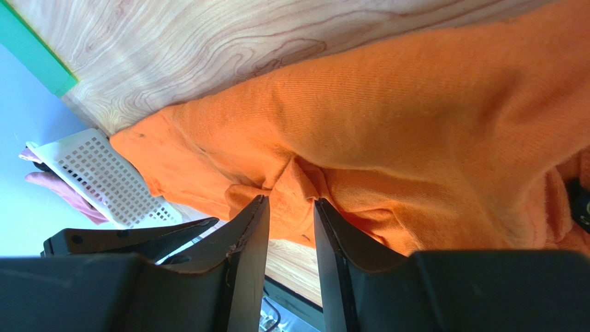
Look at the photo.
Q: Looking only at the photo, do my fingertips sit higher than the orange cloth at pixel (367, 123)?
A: no
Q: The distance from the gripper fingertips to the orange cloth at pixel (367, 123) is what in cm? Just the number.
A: 7.0
